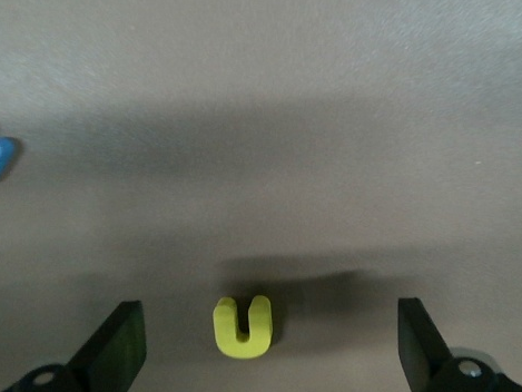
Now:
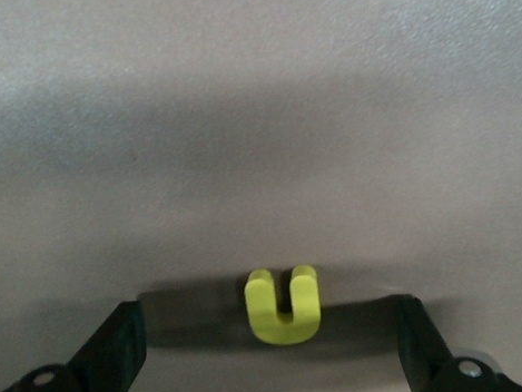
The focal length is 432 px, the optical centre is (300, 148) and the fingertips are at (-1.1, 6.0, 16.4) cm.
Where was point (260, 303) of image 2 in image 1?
[223, 325]
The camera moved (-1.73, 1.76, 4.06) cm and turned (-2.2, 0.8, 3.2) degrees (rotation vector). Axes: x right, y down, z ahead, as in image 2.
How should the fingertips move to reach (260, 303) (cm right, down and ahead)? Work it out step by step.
In image 1: (223, 325)
Lens distortion: small
Corrected for the turn = (223, 325) rotated by (2.2, -0.8, -3.2) degrees = (227, 310)
Shift in x = 227 − 260 = -33 px
Pixels from centre = 227 − 300 = -73 px
Depth = (focal length × move right − pixels from centre × move ahead) / shift = (432 × (-1.73) − (-73) × 4.06) / (-33) = (-747.36 − (-296.38)) / (-33) = -450.98 / (-33) = 13.7 cm
Right of the camera = (x − centre x) × depth / focal length = (260 − 300) × 13.7 / 432 = -1.3 cm
Down from the camera = (y − centre y) × depth / focal length = (303 − 148) × 13.7 / 432 = 4.9 cm
Offset = (right, down, depth) − fingertips = (-1.3, 4.9, 13.7) − (-1.1, 6.0, 16.4) = (-0.2, -1.1, -2.7) cm
Is that point where the fingertips would close? maybe
